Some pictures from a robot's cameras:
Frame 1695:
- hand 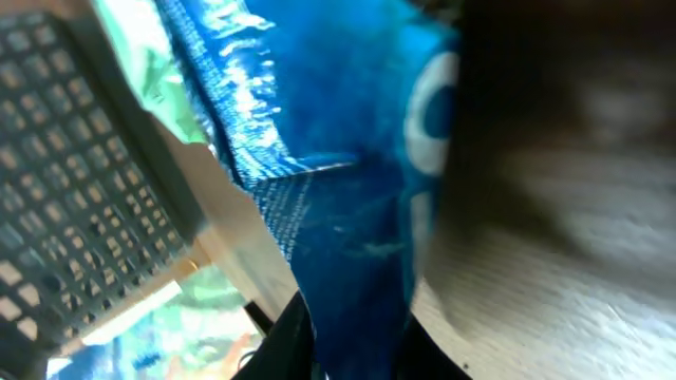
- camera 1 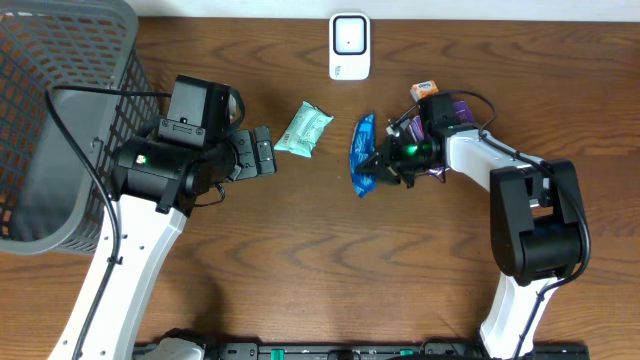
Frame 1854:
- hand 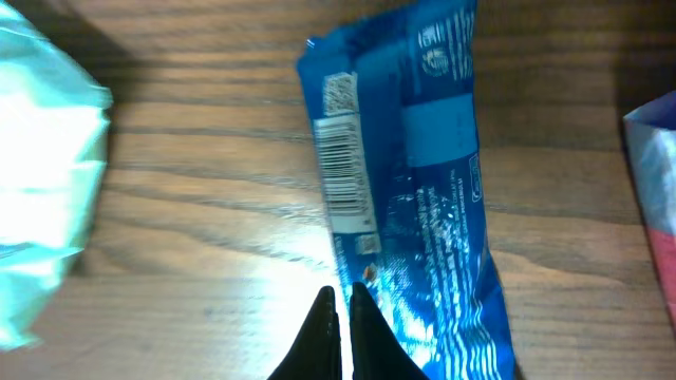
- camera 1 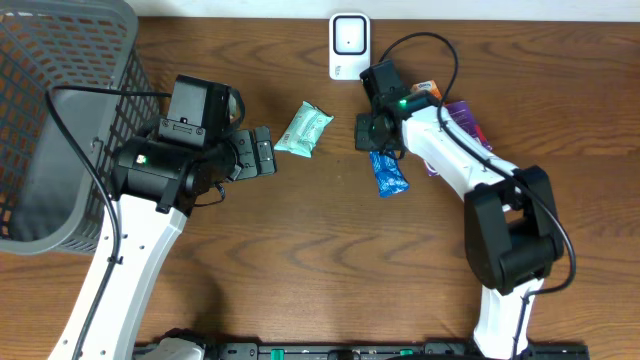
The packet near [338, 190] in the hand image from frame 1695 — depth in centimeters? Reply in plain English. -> I'd estimate 7 cm.
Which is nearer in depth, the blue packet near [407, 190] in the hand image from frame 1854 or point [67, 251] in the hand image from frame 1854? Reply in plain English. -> The blue packet near [407, 190] in the hand image from frame 1854 is in front.
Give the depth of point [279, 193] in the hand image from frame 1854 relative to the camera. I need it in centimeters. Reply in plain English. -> Depth: 14 cm.
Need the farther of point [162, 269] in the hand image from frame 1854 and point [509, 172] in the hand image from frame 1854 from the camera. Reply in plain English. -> It would be point [162, 269] in the hand image from frame 1854.
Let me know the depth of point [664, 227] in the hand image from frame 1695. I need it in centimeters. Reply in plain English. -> Close to 5 cm.
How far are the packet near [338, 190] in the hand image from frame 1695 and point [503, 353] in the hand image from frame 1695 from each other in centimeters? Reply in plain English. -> It's about 8 cm.
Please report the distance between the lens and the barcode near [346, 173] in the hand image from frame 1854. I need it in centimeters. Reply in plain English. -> Close to 10 cm.
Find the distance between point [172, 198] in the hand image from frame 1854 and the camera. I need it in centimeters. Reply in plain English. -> Around 14 cm.
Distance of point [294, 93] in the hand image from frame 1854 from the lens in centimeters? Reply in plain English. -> That's 13 cm.
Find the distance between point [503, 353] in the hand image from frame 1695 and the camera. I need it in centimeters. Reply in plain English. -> Approximately 11 cm.
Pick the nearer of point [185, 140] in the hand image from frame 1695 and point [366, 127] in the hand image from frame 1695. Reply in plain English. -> Going with point [366, 127] in the hand image from frame 1695.
